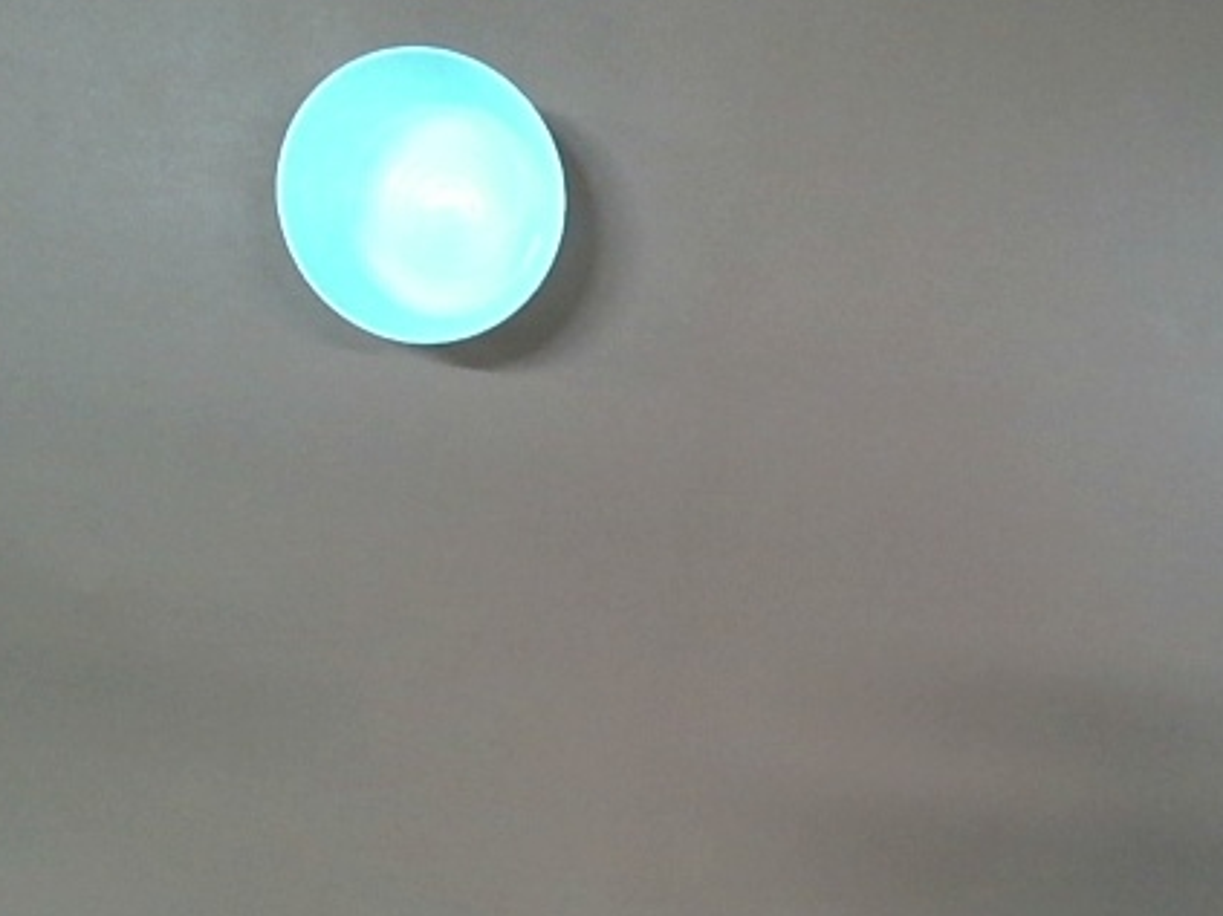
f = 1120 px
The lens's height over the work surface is 53 cm.
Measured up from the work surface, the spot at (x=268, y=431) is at 0 cm.
